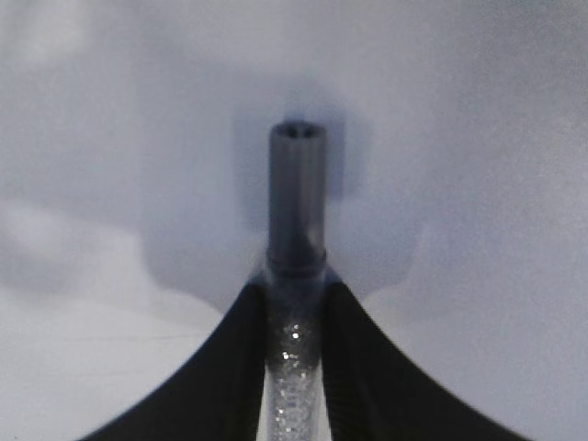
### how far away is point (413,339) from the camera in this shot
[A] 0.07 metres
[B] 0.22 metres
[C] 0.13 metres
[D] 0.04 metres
[C] 0.13 metres

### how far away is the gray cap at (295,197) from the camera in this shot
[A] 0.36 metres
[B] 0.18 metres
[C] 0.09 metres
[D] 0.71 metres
[C] 0.09 metres

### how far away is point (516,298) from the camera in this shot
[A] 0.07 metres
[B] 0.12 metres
[B] 0.12 metres

